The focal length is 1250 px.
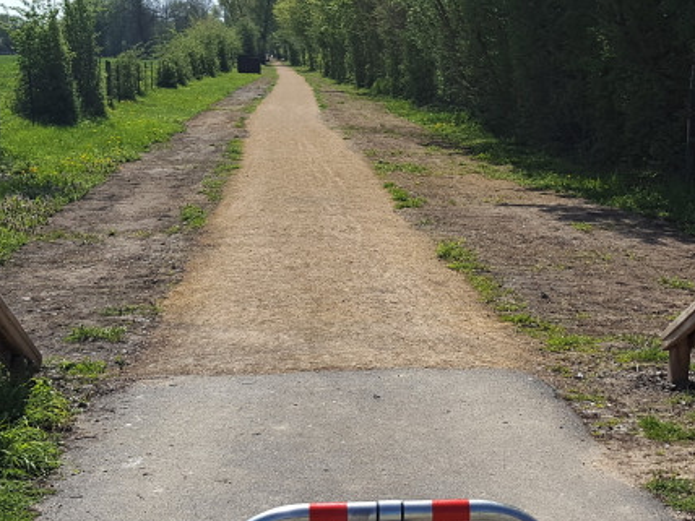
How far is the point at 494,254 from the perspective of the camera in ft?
41.0

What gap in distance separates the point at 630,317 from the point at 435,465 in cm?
409

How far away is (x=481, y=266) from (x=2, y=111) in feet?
80.5

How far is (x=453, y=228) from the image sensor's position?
14.5 meters

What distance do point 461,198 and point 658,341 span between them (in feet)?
30.4

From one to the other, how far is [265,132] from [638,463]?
2612 cm

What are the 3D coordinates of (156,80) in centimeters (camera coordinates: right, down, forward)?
(-914, -862, 6073)

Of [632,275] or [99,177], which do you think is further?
[99,177]

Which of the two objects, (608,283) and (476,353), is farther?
(608,283)

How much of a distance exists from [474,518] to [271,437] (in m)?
2.90

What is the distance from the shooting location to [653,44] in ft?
60.9

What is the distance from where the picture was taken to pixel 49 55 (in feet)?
103

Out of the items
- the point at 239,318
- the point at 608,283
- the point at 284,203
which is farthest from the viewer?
the point at 284,203

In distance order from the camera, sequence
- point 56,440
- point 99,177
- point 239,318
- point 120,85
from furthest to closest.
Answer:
1. point 120,85
2. point 99,177
3. point 239,318
4. point 56,440

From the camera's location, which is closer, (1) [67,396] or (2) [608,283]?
(1) [67,396]

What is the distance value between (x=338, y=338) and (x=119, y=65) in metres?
38.5

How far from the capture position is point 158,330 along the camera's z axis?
9016mm

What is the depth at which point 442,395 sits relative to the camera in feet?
23.4

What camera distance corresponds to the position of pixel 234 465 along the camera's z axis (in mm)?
5888

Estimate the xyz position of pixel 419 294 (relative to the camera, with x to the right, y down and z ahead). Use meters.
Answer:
(0.59, 0.28, 10.23)

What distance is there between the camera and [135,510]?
5.32m

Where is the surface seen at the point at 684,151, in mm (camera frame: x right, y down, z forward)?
(5133, -1653, 19056)

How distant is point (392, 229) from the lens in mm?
14131
